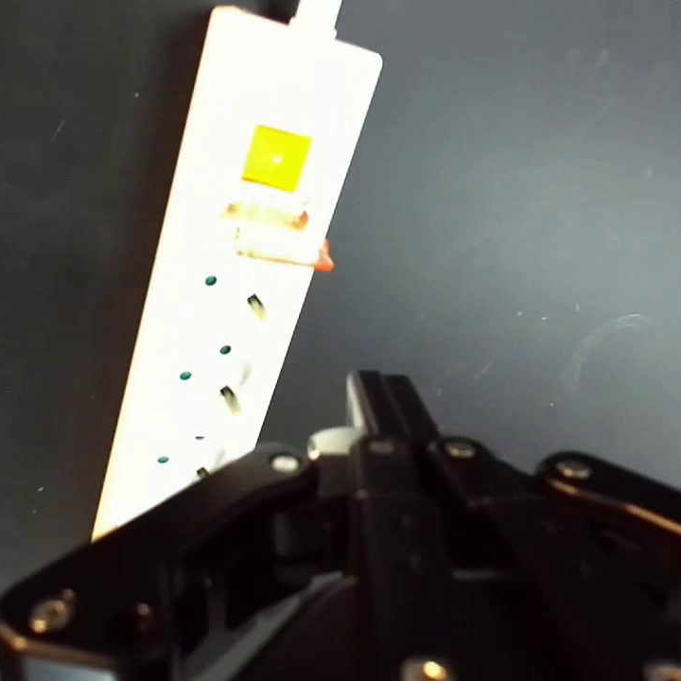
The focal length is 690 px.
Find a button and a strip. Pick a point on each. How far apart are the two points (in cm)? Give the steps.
Button: at (276, 158), depth ≈ 22.2 cm
Strip: at (179, 311), depth ≈ 24.9 cm
Offset across the image ≈ 5.9 cm
Depth offset = 24.9 - 22.2 = 2.7 cm
Distance = sqrt(offset across the image^2 + depth offset^2) = sqrt(5.9^2 + 2.7^2) = 6.5 cm
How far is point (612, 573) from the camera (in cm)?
8.8
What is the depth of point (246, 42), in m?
0.208
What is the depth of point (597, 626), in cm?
7.7
